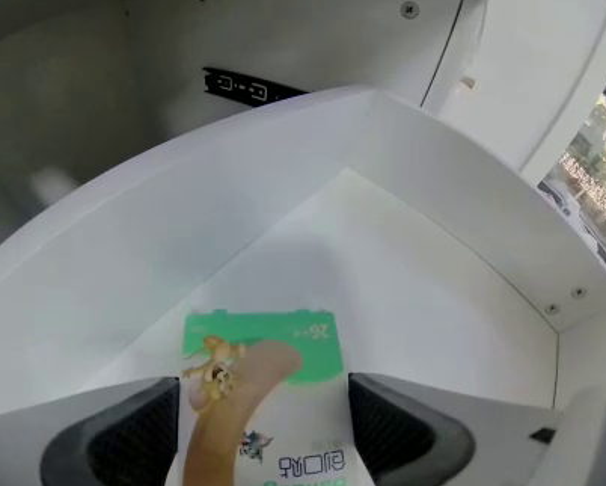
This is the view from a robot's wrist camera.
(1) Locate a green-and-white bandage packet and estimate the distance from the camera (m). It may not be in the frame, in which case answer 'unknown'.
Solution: column 261, row 456, 0.081m
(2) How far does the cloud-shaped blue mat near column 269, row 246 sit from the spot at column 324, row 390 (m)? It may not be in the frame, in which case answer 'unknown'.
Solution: unknown
